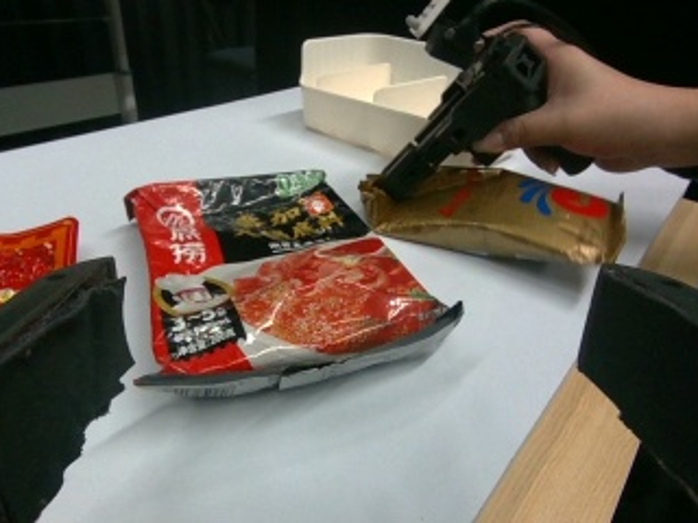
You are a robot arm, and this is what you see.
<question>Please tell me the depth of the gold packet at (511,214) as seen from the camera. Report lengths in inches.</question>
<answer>The gold packet at (511,214) sits about 13.1 in away.</answer>
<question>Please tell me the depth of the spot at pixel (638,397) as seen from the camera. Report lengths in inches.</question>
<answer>The spot at pixel (638,397) sits about 3.3 in away.</answer>
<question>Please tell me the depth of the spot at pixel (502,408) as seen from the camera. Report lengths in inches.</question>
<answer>The spot at pixel (502,408) sits about 9.0 in away.</answer>
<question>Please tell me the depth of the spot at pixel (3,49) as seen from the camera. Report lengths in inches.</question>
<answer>The spot at pixel (3,49) sits about 64.1 in away.</answer>
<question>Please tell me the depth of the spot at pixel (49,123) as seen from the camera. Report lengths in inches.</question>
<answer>The spot at pixel (49,123) sits about 63.1 in away.</answer>
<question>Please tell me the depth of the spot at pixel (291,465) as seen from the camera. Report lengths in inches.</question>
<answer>The spot at pixel (291,465) sits about 7.5 in away.</answer>
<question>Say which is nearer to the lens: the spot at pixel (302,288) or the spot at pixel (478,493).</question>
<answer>The spot at pixel (478,493) is closest.</answer>
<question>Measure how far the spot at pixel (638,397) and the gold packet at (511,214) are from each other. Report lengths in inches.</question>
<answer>roughly 10.3 in</answer>
